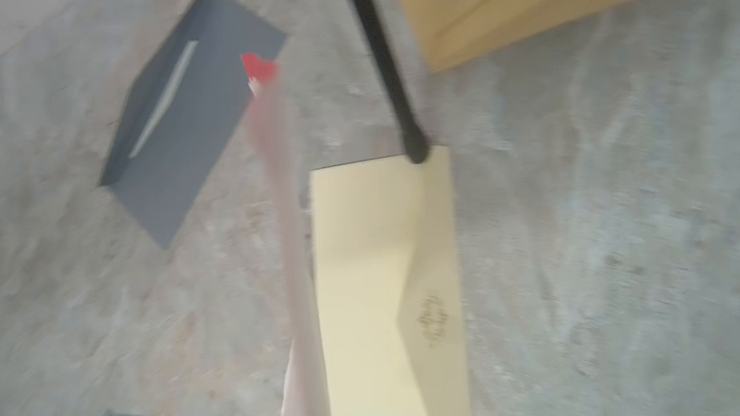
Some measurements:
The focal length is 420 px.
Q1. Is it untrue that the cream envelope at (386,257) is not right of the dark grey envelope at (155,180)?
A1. Yes

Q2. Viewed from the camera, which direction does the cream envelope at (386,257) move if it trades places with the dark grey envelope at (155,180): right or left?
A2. Left

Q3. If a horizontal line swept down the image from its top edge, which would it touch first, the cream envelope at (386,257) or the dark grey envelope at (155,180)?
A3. The dark grey envelope

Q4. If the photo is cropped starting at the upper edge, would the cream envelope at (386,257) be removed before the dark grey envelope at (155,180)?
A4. No

